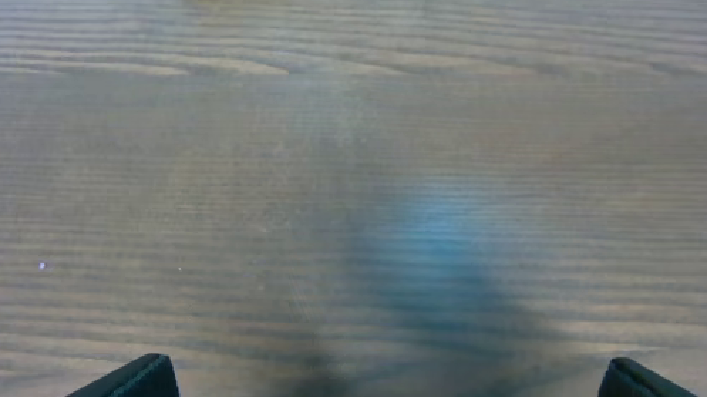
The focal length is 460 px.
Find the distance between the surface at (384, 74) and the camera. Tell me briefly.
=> The surface at (384, 74) is at a depth of 0.295 m.
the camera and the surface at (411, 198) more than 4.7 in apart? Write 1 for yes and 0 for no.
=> 1
